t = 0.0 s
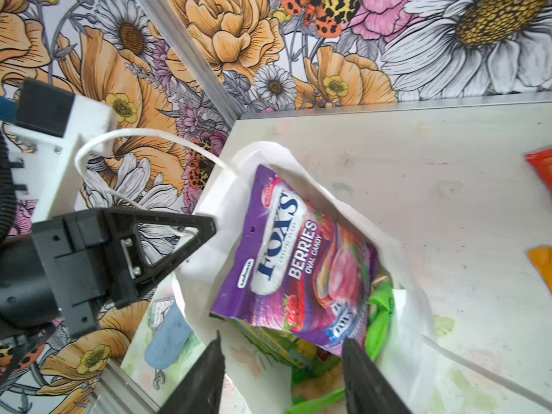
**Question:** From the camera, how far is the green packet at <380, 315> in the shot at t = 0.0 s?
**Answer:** From the lens, the green packet at <380, 315> in the shot at t = 0.0 s is about 21.9 centimeters away.

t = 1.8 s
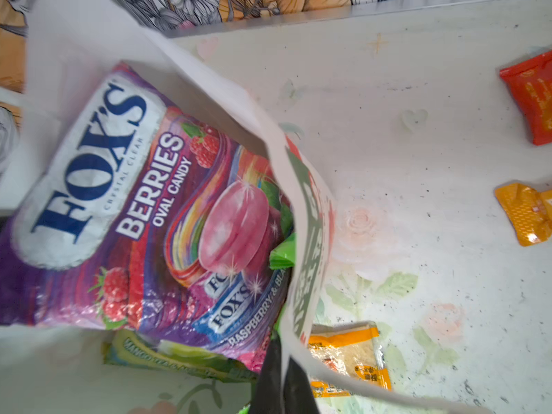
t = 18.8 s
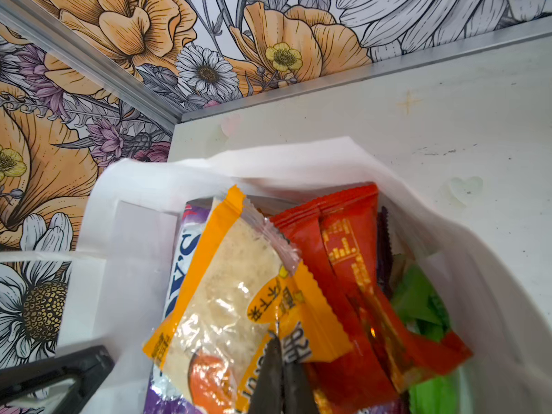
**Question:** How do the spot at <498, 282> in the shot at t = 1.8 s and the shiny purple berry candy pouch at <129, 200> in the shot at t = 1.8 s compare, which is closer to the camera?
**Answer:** From the camera's viewpoint, the closer of the spot at <498, 282> in the shot at t = 1.8 s and the shiny purple berry candy pouch at <129, 200> in the shot at t = 1.8 s is the shiny purple berry candy pouch at <129, 200> in the shot at t = 1.8 s.

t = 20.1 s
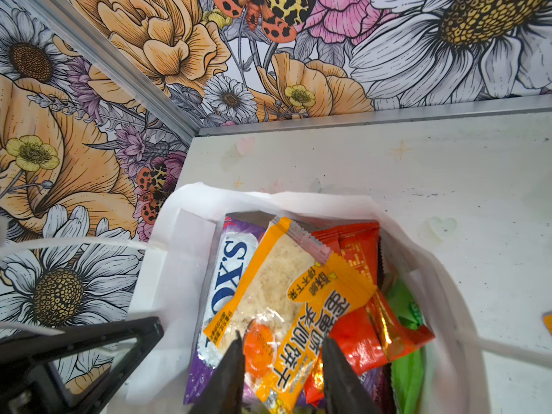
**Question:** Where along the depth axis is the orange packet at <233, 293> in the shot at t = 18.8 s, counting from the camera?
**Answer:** The estimated depth of the orange packet at <233, 293> in the shot at t = 18.8 s from the camera is 9.7 centimeters.

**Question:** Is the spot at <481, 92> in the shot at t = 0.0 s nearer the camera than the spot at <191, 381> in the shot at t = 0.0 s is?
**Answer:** No.

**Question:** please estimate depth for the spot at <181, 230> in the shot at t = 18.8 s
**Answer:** Relative to the camera, the spot at <181, 230> in the shot at t = 18.8 s sits at a depth of 14.5 centimeters.

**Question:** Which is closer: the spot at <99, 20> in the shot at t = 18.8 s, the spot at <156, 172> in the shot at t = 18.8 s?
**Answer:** Of the spot at <99, 20> in the shot at t = 18.8 s and the spot at <156, 172> in the shot at t = 18.8 s, the camera is closer to the spot at <156, 172> in the shot at t = 18.8 s.

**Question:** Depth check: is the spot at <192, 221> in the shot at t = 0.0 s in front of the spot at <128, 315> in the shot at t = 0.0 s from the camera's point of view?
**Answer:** Yes.

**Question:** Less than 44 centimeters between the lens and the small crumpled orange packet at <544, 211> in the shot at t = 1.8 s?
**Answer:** Yes.

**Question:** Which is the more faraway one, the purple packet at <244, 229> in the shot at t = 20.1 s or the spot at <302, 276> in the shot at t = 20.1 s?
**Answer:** Ranking the purple packet at <244, 229> in the shot at t = 20.1 s and the spot at <302, 276> in the shot at t = 20.1 s by depth, the farther comes out as the purple packet at <244, 229> in the shot at t = 20.1 s.

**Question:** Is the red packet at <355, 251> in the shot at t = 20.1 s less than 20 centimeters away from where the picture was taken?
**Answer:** Yes.

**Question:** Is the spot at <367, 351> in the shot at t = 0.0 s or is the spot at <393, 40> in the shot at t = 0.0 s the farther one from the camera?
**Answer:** Of the spot at <367, 351> in the shot at t = 0.0 s and the spot at <393, 40> in the shot at t = 0.0 s, the one with the larger depth is the spot at <393, 40> in the shot at t = 0.0 s.

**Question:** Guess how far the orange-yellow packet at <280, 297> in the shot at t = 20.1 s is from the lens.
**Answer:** The camera's distance to the orange-yellow packet at <280, 297> in the shot at t = 20.1 s comes out to 14.0 centimeters.

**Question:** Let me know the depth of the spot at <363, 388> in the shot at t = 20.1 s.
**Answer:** The depth of the spot at <363, 388> in the shot at t = 20.1 s is 6.2 centimeters.

